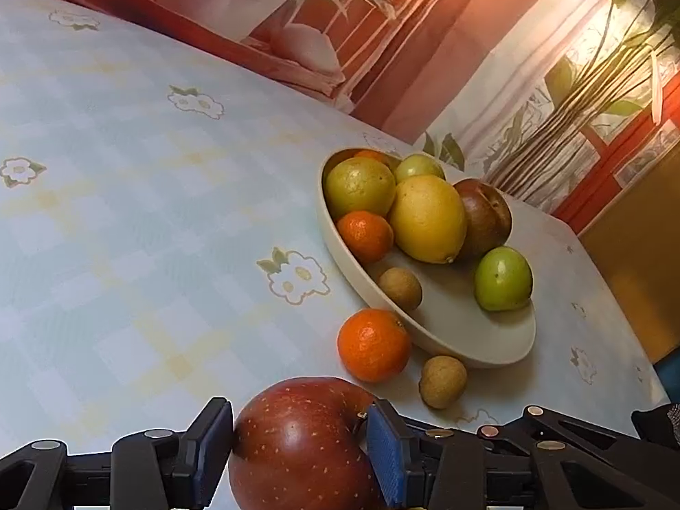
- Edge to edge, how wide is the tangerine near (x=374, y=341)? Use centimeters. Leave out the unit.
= 4
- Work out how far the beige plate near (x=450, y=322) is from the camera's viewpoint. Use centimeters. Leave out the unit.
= 34
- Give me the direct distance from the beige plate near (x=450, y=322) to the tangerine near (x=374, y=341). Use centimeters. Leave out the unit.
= 11
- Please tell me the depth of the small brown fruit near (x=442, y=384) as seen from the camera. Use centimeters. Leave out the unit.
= 27
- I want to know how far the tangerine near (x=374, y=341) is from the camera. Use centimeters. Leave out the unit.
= 25
